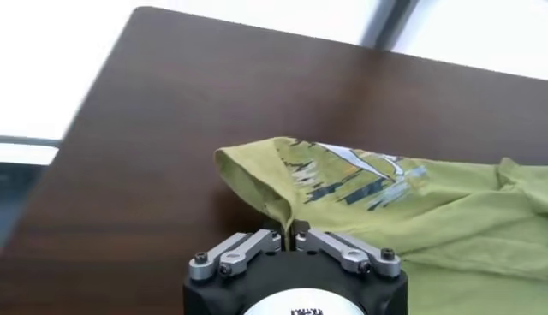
(1) Is the gap between the camera and point (x=456, y=228) smaller than 6.2 inches?
A. No B. Yes
Solution: A.
(2) Is the gap between the camera and point (x=49, y=108) smaller than 40 inches?
A. Yes B. No
Solution: A.
(3) Is the gap between the camera and point (x=123, y=214) smaller than 4 inches?
A. No B. Yes
Solution: A.
(4) Is the gap between the camera and point (x=294, y=32) smaller than 16 inches?
A. No B. Yes
Solution: A.
(5) Is the gap between the camera and point (x=201, y=97) smaller than 9.8 inches?
A. Yes B. No
Solution: B.
(6) Is the gap between the camera and point (x=312, y=215) smaller than 30 inches?
A. No B. Yes
Solution: B.
